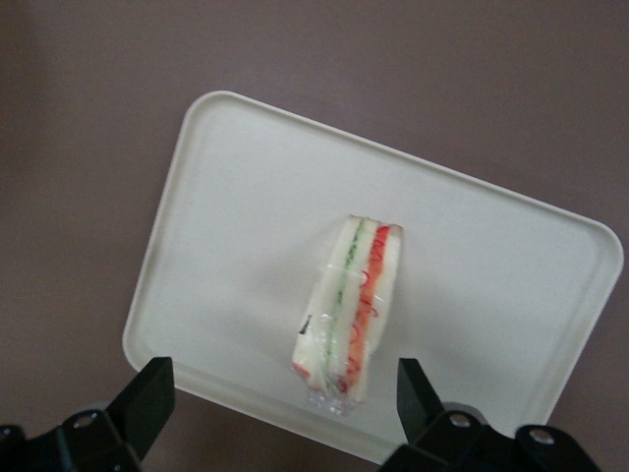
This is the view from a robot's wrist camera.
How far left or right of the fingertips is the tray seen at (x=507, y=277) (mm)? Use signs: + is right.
+175
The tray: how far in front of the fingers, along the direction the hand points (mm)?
159
